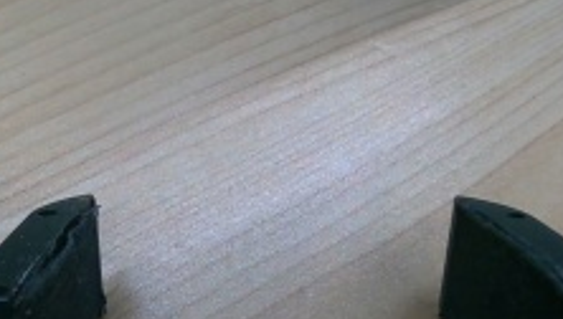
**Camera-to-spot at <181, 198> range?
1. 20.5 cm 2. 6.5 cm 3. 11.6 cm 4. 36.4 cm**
3

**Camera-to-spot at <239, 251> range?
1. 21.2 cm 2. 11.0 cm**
2

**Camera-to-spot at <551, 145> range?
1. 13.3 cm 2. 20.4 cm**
1

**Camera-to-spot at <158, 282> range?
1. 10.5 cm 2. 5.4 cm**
1

